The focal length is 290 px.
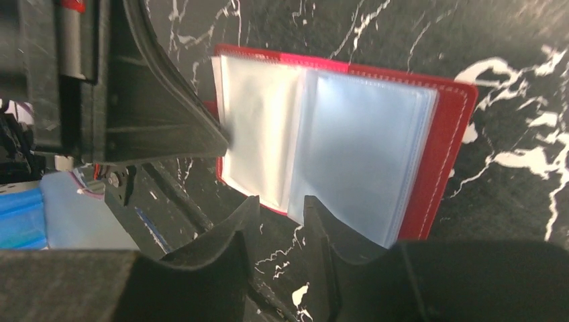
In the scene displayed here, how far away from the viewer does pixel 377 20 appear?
138 mm

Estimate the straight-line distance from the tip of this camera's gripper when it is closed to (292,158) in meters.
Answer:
0.04

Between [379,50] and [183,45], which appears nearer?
[379,50]

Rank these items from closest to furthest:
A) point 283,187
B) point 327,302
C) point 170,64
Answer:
point 327,302, point 170,64, point 283,187

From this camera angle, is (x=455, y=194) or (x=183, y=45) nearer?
(x=455, y=194)

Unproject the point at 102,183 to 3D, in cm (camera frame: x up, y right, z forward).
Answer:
(-2.7, -25.1, 39.8)

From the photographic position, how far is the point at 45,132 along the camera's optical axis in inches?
5.19

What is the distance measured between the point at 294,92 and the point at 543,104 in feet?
0.36

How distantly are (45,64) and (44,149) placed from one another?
0.04 m

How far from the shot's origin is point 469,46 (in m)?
0.12

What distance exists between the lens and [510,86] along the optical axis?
11.4cm

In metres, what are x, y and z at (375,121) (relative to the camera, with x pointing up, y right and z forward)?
(0.021, 0.044, 0.141)

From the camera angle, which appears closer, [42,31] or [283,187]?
[42,31]

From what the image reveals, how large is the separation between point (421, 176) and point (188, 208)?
0.730 ft

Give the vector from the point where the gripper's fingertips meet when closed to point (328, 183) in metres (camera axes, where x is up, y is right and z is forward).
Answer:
(0.008, 0.027, 0.020)

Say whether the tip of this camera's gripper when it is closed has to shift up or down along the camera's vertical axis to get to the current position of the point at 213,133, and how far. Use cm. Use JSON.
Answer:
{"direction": "up", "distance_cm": 3.9}

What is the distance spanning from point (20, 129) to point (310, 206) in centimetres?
36.4

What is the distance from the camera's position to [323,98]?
0.16 m

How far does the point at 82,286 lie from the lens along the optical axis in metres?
0.03

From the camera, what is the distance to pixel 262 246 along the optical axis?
0.23m

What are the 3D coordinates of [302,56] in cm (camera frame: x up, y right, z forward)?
(6.0, 1.0, 16.2)

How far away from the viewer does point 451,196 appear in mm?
138

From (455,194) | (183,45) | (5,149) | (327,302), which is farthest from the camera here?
(5,149)

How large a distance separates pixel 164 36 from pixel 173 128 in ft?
0.35

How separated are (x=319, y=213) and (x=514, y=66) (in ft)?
0.31

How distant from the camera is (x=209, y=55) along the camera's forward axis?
0.21 meters

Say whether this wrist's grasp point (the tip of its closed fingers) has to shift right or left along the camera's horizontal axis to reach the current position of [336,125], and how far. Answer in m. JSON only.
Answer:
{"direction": "right", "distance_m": 0.029}
